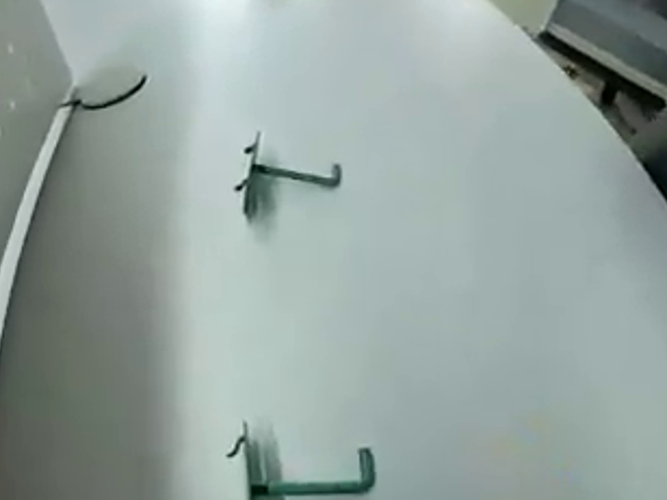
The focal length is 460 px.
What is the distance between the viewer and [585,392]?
150 millimetres

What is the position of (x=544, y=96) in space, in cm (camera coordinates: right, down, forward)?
(13.9, -10.7, 27.2)

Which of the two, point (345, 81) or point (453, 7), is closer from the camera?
point (345, 81)

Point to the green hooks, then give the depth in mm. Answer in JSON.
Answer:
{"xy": [304, 485], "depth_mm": 131}

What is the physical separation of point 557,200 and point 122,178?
0.735 ft

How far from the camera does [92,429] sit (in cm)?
14.3

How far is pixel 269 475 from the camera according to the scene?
13.5 cm

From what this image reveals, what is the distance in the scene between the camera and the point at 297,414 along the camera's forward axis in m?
0.148

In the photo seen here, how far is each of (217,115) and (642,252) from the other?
24.0 centimetres

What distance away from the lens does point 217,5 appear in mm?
373

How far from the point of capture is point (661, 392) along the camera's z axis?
0.148 meters

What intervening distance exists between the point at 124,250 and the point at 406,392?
0.138 meters

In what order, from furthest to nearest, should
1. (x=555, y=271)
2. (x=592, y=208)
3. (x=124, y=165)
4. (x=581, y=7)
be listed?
(x=581, y=7), (x=124, y=165), (x=592, y=208), (x=555, y=271)

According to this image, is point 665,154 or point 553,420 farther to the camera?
point 665,154

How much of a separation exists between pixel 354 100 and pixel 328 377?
6.64 inches

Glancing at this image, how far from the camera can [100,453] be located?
0.138 meters

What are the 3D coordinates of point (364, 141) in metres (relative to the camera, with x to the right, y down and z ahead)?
(0.016, -0.057, 0.235)

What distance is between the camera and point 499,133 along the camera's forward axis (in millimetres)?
242

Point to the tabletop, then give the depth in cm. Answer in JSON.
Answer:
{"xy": [525, 295], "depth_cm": 17.7}
